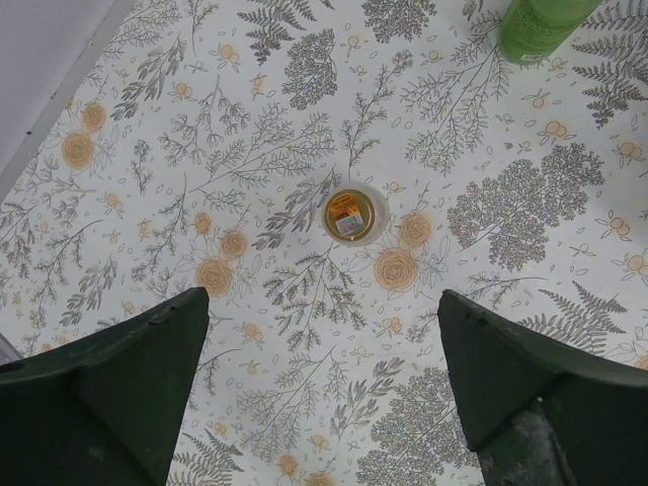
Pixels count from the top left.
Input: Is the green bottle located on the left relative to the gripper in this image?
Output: no
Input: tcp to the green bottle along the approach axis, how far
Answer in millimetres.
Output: approximately 203 mm
